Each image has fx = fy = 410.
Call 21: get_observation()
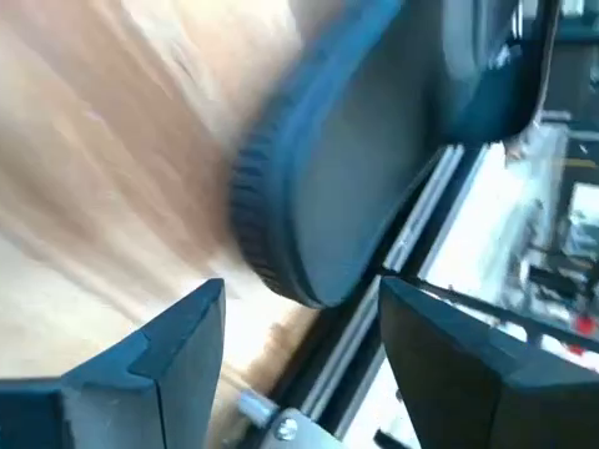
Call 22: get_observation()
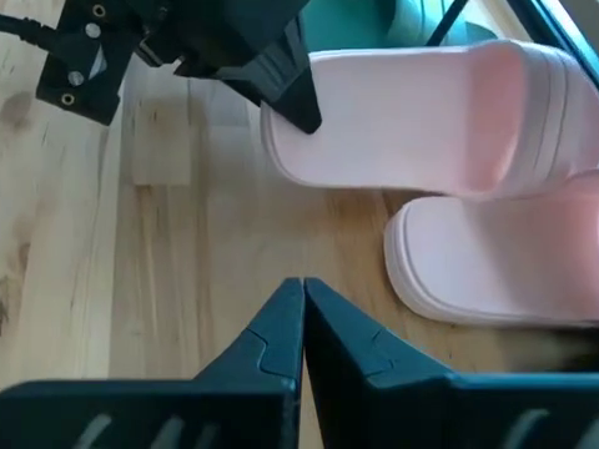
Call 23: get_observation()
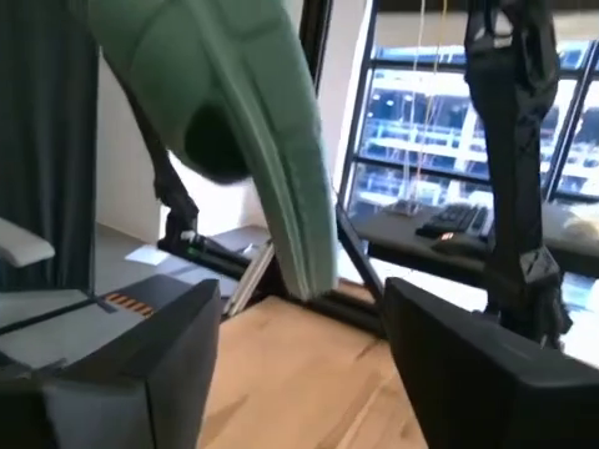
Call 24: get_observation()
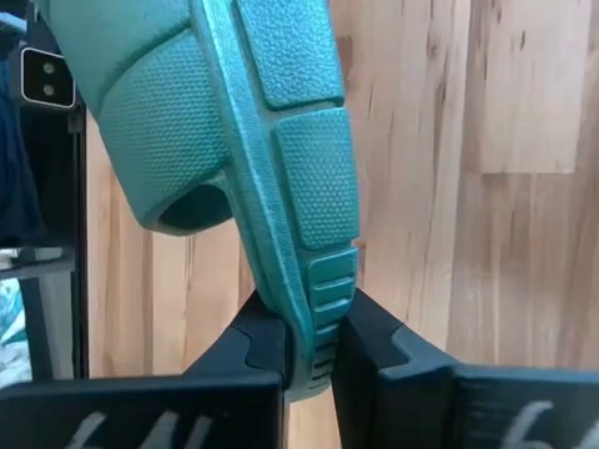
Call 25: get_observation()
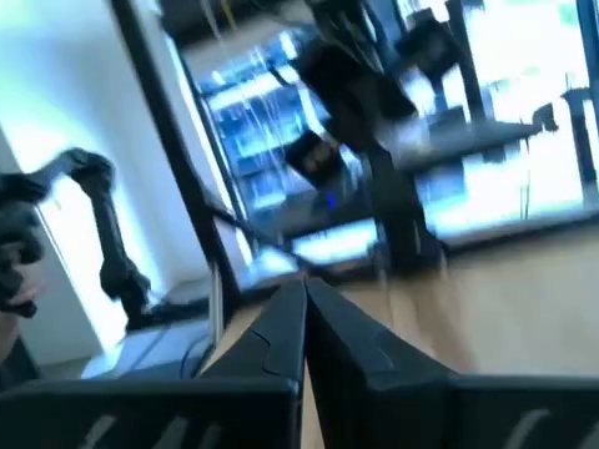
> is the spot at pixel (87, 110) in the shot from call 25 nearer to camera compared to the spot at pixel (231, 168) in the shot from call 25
yes
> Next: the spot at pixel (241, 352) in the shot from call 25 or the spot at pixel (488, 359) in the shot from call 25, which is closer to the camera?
The spot at pixel (241, 352) in the shot from call 25 is nearer.
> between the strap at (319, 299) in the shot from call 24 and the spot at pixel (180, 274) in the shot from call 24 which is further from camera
My answer is the spot at pixel (180, 274) in the shot from call 24.
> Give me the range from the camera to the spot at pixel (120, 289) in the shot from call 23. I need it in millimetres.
Around 2115mm.
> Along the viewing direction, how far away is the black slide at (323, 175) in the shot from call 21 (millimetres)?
I'd say 163mm.
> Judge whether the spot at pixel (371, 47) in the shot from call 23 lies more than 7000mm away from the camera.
no
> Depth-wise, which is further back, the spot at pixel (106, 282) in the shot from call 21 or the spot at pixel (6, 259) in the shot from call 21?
The spot at pixel (106, 282) in the shot from call 21 lies farther out.
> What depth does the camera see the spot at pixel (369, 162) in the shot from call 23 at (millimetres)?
About 3363mm.
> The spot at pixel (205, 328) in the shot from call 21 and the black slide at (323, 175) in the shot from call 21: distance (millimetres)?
Straight line: 97mm.
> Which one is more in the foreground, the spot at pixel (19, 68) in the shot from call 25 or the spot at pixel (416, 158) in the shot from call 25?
That's the spot at pixel (416, 158) in the shot from call 25.
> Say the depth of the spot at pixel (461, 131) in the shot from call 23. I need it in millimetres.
Its depth is about 3031mm.
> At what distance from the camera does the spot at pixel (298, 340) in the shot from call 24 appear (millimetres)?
82mm, roughly.
